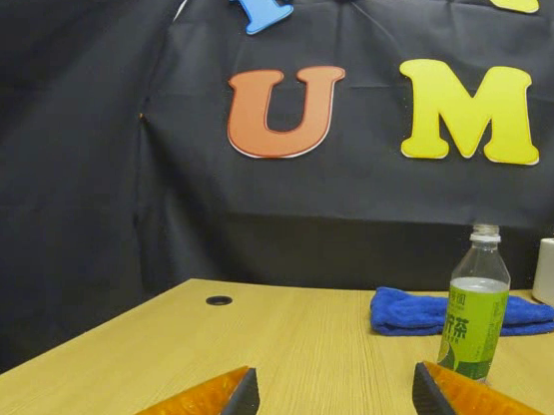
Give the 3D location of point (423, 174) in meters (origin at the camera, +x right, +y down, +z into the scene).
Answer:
(0.310, -0.088, 0.628)

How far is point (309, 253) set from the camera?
0.682m

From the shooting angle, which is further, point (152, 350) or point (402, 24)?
point (402, 24)

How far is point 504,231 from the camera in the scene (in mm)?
563

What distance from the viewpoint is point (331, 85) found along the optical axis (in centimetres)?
71.9

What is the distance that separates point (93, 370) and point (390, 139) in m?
0.715

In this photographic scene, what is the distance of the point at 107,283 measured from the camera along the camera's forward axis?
2.201 ft

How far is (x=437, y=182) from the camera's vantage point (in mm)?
617

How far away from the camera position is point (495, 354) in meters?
0.305

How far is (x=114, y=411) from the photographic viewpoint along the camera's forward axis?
21.8cm

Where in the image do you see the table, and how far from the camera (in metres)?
(312, 344), 0.391 metres

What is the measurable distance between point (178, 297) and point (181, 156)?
0.396m

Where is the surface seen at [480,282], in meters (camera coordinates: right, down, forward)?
(0.169, 0.070, 0.220)

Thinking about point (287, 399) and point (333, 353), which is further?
point (333, 353)

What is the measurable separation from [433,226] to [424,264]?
96 mm

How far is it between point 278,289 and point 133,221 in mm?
415

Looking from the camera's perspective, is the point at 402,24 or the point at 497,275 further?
the point at 402,24

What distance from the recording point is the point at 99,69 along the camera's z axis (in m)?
0.673
